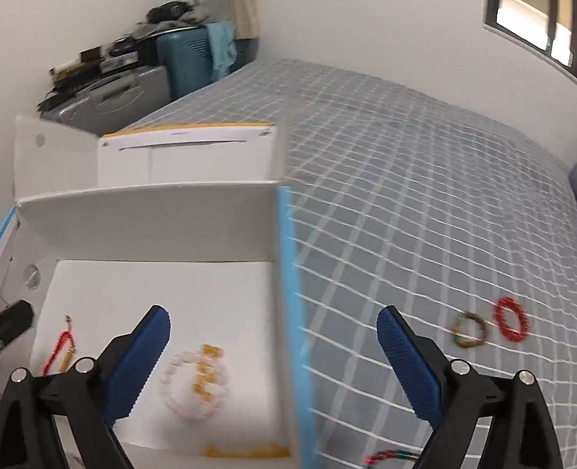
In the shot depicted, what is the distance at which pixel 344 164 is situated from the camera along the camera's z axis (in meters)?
0.544

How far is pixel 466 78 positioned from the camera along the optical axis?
2.484 ft

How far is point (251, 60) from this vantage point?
44.77 inches

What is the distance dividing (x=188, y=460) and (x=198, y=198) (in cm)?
25.3

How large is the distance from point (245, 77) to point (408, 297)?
38.74 inches

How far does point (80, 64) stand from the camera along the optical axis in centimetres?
56.3

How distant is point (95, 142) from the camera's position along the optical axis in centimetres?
39.4

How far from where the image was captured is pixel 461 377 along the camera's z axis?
0.059 m

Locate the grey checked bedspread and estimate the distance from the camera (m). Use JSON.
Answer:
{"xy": [423, 196], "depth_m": 0.485}

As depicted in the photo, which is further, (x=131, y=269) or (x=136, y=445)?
(x=131, y=269)

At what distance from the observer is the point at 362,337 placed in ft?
0.886

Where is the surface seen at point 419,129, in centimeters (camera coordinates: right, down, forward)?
(40.7, -32.2, 72.1)

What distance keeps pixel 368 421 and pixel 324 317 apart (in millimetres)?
125

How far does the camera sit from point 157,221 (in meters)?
0.259

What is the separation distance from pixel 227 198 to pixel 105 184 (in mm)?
344

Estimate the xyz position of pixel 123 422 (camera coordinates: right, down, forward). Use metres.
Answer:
(-0.164, 0.190, 0.184)

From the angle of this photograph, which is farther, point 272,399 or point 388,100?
point 388,100

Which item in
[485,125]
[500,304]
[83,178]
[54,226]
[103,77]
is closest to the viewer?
[54,226]

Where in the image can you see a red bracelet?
[511, 319]

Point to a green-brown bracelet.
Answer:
(469, 330)
